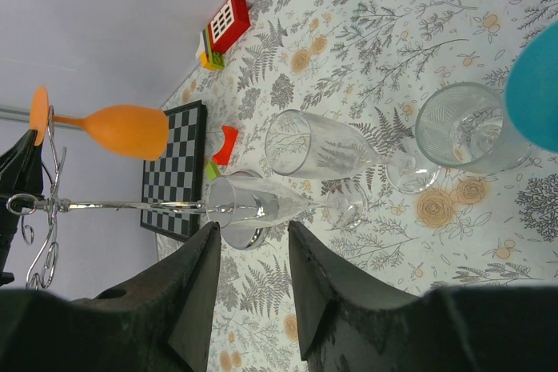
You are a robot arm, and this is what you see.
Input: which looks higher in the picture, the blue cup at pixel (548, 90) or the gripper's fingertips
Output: the blue cup at pixel (548, 90)
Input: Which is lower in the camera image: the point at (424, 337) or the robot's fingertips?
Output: the point at (424, 337)
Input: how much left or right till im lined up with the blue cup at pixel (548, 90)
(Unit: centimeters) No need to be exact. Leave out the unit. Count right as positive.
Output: 16
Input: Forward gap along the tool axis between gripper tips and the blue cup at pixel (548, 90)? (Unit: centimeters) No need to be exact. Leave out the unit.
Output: 8
